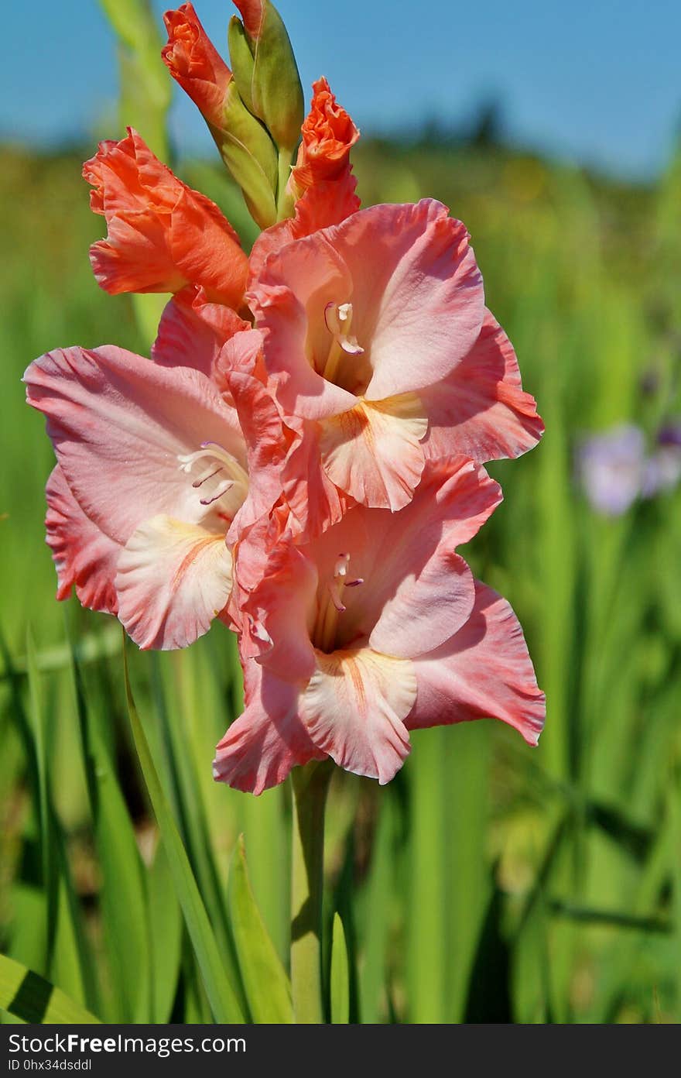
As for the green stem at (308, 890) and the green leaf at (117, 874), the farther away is the green leaf.
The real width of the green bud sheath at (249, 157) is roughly 0.6 inches.
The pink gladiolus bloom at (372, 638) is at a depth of 15.9 inches.
